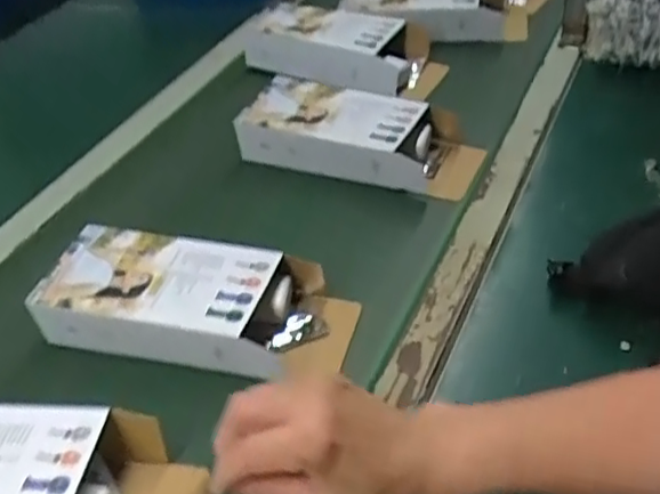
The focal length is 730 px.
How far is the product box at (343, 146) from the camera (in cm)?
82.1
